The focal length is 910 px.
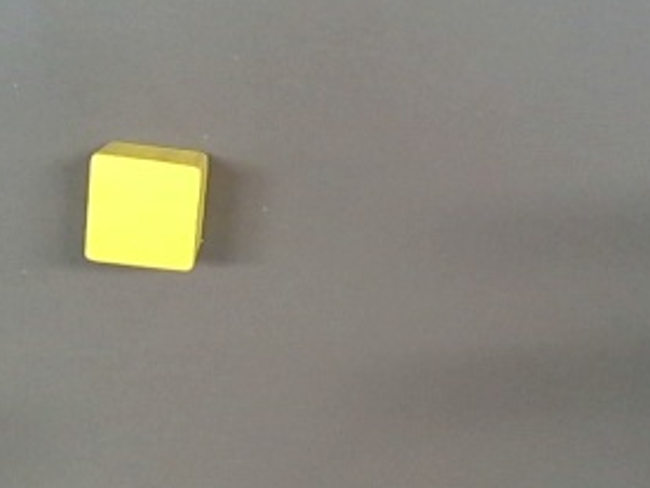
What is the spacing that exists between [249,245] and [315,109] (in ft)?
0.250

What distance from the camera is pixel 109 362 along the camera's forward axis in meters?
0.474

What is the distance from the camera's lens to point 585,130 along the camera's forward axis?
1.510 ft

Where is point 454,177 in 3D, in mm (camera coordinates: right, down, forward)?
(65, -34, 462)

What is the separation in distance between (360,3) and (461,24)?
5.0 cm

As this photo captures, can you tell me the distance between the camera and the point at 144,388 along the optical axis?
0.479 m

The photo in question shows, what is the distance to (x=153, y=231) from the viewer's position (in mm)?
411

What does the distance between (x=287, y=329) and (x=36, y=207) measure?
0.141 meters

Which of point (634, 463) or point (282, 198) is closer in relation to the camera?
point (282, 198)

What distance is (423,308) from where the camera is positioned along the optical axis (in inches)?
18.76

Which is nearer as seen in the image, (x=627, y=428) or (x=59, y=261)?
(x=59, y=261)

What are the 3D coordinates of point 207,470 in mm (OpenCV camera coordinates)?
(-64, 124, 491)

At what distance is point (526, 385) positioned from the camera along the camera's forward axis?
0.490 meters

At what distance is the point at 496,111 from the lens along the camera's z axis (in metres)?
0.455

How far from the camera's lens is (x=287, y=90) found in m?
0.448

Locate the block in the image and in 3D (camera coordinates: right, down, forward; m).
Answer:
(146, 207), at (-0.080, -0.016, 0.408)

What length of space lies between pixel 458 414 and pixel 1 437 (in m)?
0.246

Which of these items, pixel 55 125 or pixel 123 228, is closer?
pixel 123 228
